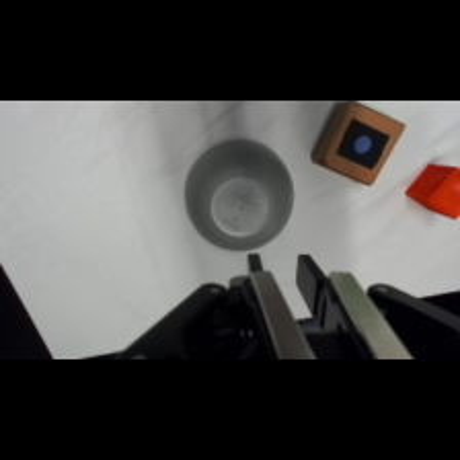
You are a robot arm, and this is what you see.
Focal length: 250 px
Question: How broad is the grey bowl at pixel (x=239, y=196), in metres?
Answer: That'd be about 0.161 metres.

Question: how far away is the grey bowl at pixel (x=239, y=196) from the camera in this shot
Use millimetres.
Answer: 337 millimetres or so.

